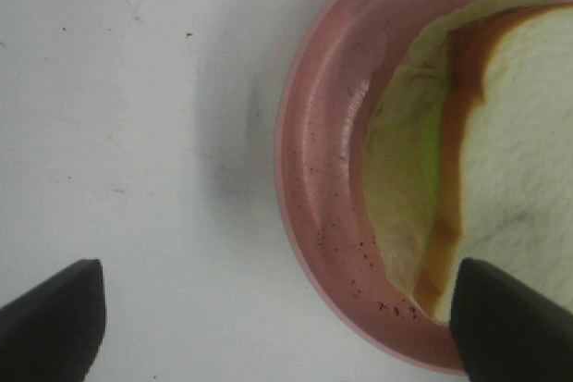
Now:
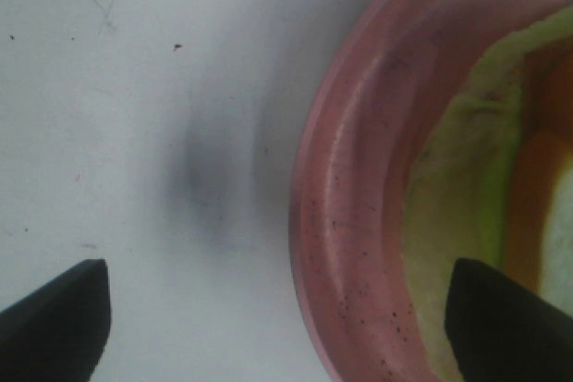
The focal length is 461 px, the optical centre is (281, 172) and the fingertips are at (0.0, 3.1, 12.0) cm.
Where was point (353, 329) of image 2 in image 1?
[328, 254]
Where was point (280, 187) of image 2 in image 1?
[269, 143]
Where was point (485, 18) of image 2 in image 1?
[422, 9]
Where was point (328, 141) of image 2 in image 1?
[303, 104]
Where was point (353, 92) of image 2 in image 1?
[322, 66]
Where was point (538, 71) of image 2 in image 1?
[458, 45]
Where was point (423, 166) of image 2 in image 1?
[377, 121]
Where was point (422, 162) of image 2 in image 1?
[376, 117]
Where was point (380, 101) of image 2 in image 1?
[344, 73]
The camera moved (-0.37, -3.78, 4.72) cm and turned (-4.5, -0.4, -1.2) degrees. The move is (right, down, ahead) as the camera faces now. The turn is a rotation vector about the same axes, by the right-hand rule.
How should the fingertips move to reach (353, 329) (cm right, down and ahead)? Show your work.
In image 1: (328, 254)
Lens distortion: small
Without the rotation = (328, 254) rotated by (4.5, 0.4, 1.2) degrees = (329, 218)
Parallax in y = 218 - 329 = -111 px
Pixels from centre = 218 - 172 = 46 px
Depth = (focal length × move down - pixels from centre × move ahead) / parallax = (461 × (-3.78) - 46 × 4.72) / (-111) = (-1742.58 - 217.12) / (-111) = -1959.7 / (-111) = 17.7 cm
Right of the camera = (x - centre x) × depth / focal length = (353 - 281) × 17.7 / 461 = 2.8 cm
Down from the camera = (y - centre y) × depth / focal length = (329 - 172) × 17.7 / 461 = 6.0 cm
Offset = (right, down, depth) - fingertips = (2.8, 6.0, 17.7) - (0.0, 3.1, 12.0) = (2.8, 2.9, 5.7) cm
Between the fingers? no
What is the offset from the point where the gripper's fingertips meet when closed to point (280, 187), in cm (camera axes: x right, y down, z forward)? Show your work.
In image 1: (269, 143)
Lens distortion: small
Without the rotation = (269, 143) rotated by (4.5, 0.4, 1.2) degrees = (273, 106)
Parallax in y = 106 - 187 = -81 px
Pixels from centre = 106 - 172 = -66 px
Depth = (focal length × move down - pixels from centre × move ahead) / parallax = (461 × (-3.78) - (-66) × 4.72) / (-81) = (-1742.58 - (-311.52)) / (-81) = -1431.06 / (-81) = 17.7 cm
Right of the camera = (x - centre x) × depth / focal length = (280 - 281) × 17.7 / 461 = 0.0 cm
Down from the camera = (y - centre y) × depth / focal length = (187 - 172) × 17.7 / 461 = 0.6 cm
Offset = (right, down, depth) - fingertips = (0.0, 0.6, 17.7) - (0.0, 3.1, 12.0) = (0.0, -2.5, 5.7) cm
Between the fingers? no
